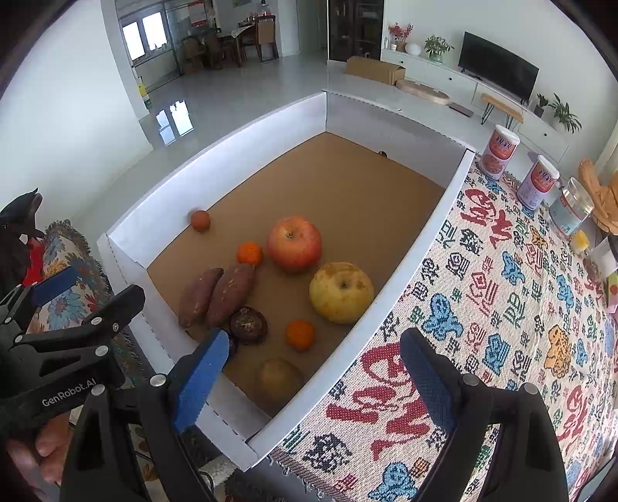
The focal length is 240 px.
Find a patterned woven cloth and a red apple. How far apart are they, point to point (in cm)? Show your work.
Patterned woven cloth: pixel (502, 309), depth: about 25.9 cm
Red apple: pixel (294, 243), depth: about 24.7 cm
Difference across the image: about 30.7 cm
Depth difference = 25.9 - 24.7 = 1.2 cm
Total distance = sqrt(difference across the image^2 + depth difference^2) = sqrt(30.7^2 + 1.2^2) = 30.7 cm
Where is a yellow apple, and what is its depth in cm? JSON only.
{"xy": [341, 292], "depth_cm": 21.9}
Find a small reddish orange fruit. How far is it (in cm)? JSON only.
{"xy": [200, 221], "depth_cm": 30.4}
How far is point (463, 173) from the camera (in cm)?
25.0
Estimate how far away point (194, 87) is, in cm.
234.1
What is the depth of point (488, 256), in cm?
30.3
